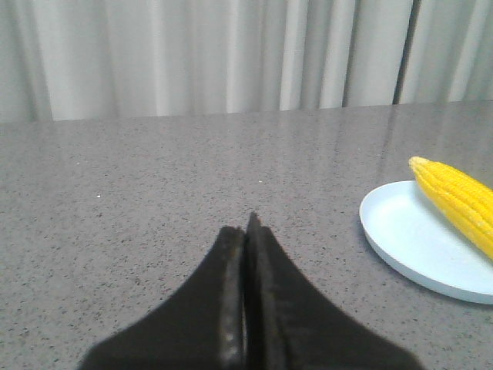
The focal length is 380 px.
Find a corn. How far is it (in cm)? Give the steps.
Location: (459, 196)
Edges: (444, 215), (477, 180)
Size in the image = √((477 − 444)² + (215 − 180)²) = 48 px
Real size ≈ 4.9 cm
Distance = focal length × real size / size in the image = 380 × 4.9 / 48 = 38.8 cm
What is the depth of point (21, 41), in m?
0.64
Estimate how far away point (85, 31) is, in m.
0.63
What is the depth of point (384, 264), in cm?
35.0
